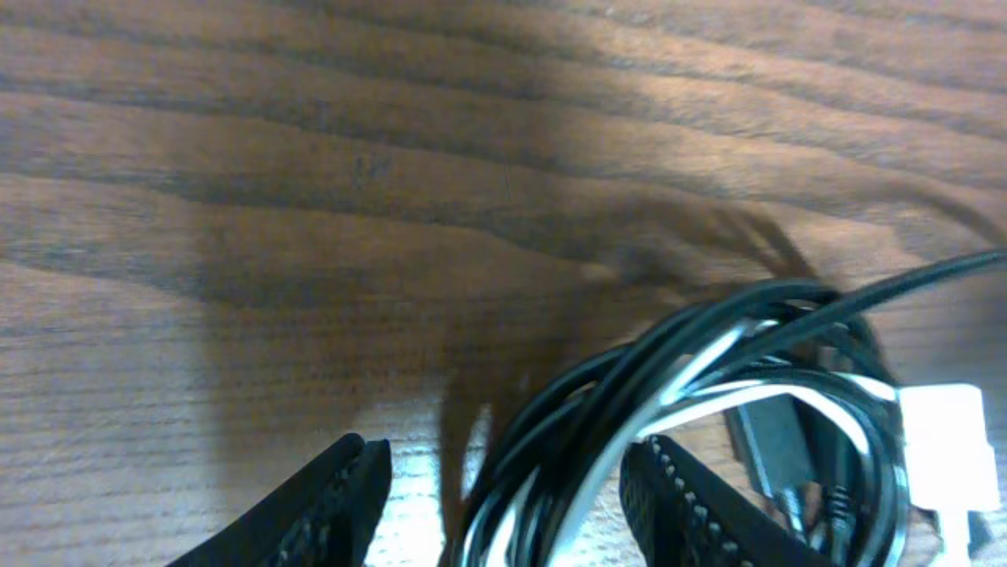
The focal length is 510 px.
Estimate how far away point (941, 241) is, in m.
0.139
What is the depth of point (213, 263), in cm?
10.0
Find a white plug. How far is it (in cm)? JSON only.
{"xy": [949, 451], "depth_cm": 10.0}
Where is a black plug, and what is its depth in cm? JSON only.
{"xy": [767, 433], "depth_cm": 11.9}
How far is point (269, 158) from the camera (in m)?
0.101
